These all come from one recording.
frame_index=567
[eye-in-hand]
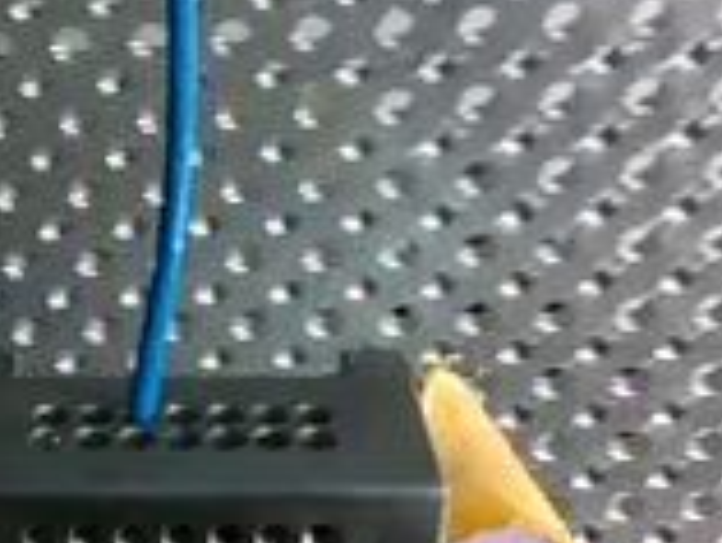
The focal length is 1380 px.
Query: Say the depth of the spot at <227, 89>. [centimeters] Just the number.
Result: 34.4
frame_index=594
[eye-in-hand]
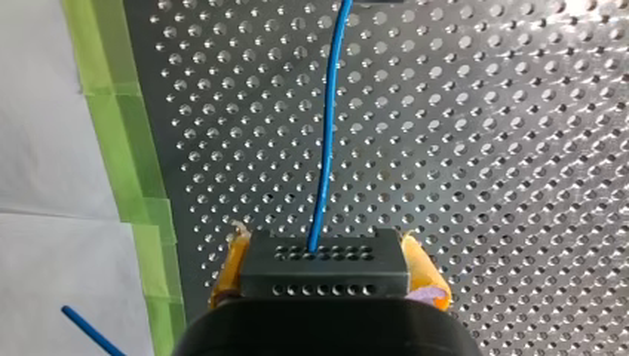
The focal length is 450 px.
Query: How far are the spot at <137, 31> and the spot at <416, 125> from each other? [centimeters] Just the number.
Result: 22.8
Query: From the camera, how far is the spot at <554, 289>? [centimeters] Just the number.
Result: 38.9
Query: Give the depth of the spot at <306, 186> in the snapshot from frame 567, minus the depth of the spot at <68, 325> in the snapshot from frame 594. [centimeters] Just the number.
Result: -13.2
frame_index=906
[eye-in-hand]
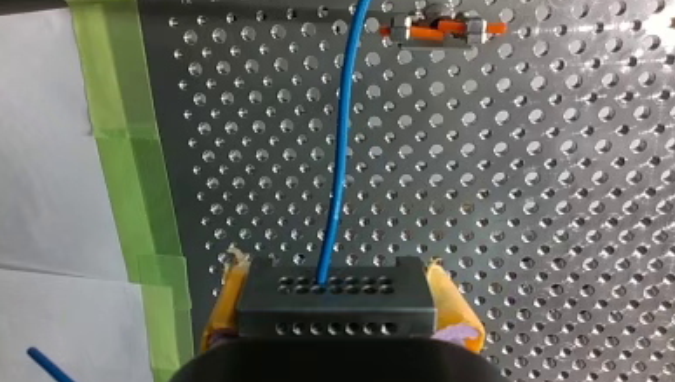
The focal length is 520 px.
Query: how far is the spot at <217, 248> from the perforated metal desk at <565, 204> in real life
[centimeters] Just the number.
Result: 24.9
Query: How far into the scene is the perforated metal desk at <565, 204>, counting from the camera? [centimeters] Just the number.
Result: 34.9
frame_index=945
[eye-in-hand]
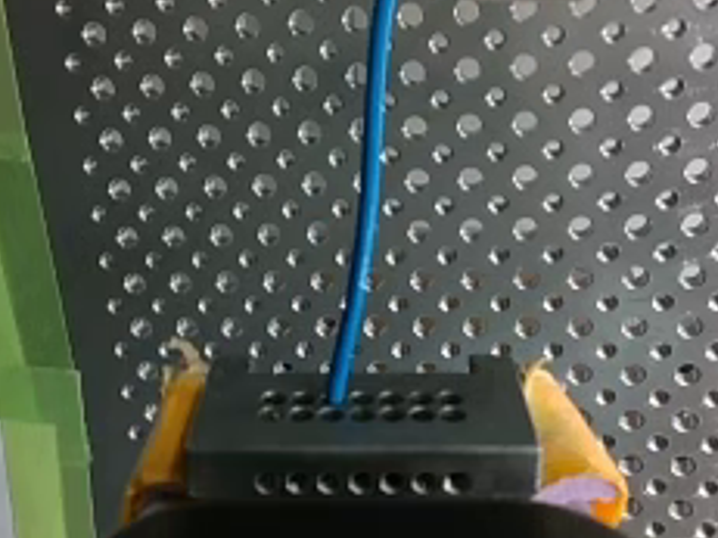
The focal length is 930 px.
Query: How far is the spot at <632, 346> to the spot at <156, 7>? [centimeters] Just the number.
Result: 22.1
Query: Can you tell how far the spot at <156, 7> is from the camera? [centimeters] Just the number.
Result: 34.6
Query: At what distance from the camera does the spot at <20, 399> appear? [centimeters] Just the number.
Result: 41.4
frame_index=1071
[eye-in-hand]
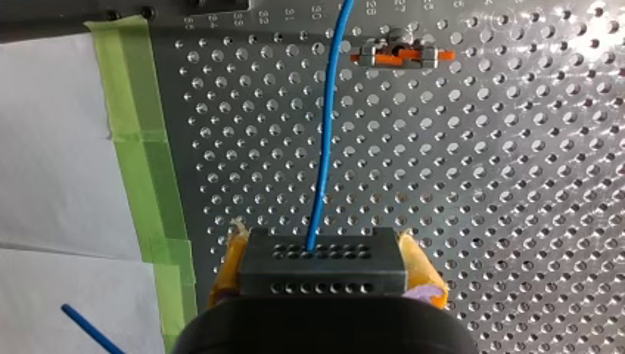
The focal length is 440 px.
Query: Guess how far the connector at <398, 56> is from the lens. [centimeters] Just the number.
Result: 17.7
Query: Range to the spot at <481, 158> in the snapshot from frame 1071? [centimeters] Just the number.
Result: 34.1
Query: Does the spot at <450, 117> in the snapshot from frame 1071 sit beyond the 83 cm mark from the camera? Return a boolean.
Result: false
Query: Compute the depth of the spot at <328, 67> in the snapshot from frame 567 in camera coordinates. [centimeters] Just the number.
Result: 34.3
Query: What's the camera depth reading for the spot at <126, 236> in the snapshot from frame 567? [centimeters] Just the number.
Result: 36.0
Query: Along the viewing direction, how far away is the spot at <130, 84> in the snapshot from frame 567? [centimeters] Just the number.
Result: 34.2
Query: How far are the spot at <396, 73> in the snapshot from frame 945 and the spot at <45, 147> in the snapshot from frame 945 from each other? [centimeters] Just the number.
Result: 14.4
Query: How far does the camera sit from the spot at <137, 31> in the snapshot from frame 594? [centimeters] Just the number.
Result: 34.7
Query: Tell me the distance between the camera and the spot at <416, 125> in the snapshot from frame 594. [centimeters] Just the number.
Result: 34.8
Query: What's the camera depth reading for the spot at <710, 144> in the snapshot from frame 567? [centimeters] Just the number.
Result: 35.9
